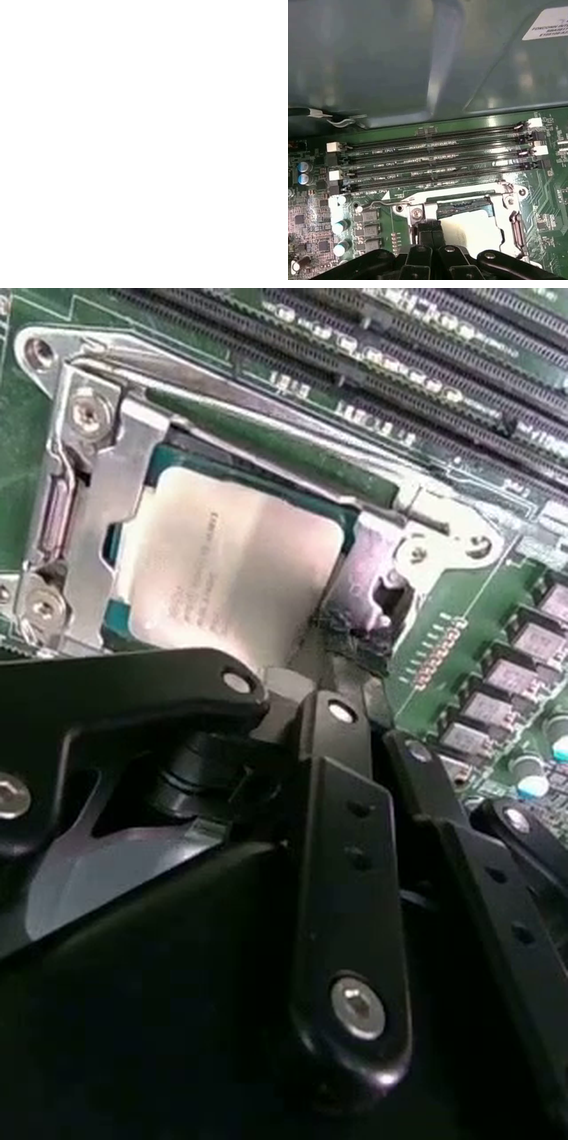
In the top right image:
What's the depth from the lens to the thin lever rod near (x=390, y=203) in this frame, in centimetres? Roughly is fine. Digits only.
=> 17
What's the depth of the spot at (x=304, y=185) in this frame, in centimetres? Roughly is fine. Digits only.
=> 17
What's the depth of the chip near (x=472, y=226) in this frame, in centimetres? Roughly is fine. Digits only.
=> 17
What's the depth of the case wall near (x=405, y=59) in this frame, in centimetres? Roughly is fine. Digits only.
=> 10
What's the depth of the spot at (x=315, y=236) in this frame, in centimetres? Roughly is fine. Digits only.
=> 16
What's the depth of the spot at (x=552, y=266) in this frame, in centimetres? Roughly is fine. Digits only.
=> 17
